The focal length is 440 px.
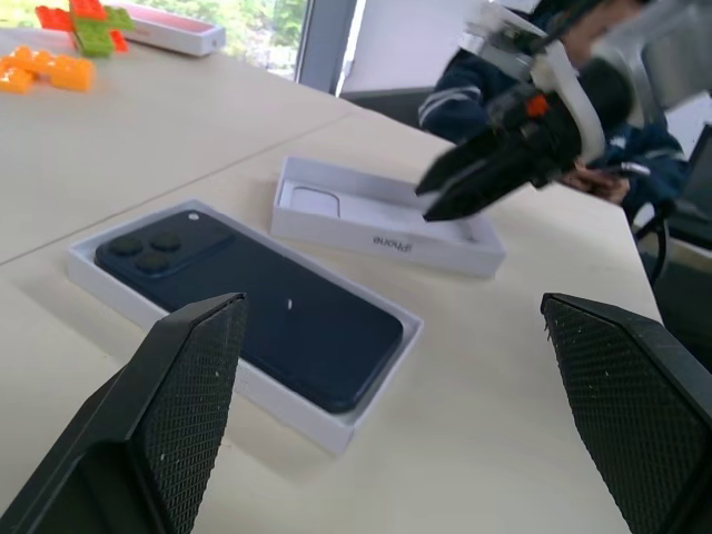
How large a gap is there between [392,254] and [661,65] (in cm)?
19.9

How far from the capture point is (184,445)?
6.9 cm

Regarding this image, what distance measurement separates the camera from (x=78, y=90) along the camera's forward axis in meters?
0.434

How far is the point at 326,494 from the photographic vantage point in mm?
178

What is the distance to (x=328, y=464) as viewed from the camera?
189 mm

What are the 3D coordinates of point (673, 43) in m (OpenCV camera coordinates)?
(0.176, -0.123, 0.240)

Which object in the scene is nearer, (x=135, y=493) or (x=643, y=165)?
(x=135, y=493)

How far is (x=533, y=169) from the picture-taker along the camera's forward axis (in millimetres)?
275

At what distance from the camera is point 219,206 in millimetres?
334

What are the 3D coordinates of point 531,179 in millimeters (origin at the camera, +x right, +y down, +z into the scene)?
(113, -57, 282)

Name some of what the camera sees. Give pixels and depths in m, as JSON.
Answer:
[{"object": "lid", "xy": [384, 216], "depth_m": 0.383}]

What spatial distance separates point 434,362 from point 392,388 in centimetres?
3.7

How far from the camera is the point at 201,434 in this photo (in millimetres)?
76

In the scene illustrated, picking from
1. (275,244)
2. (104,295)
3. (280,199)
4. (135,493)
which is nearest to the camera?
(135,493)

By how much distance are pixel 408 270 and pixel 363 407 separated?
0.140 m

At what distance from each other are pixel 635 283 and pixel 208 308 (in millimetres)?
443

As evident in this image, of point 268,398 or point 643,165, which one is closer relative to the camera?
point 268,398

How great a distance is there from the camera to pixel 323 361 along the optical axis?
21.2 cm
